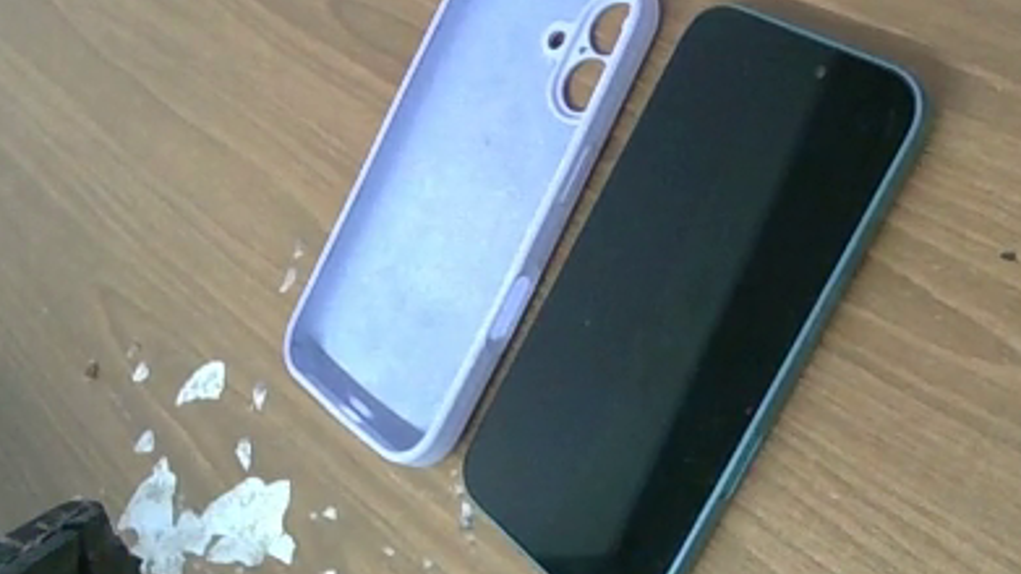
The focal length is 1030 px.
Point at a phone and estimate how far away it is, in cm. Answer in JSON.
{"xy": [771, 150], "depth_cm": 24.2}
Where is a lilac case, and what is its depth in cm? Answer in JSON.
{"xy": [416, 293], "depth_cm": 30.2}
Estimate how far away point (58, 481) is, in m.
0.392
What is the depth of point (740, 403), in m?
0.231
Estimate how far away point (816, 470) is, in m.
0.227
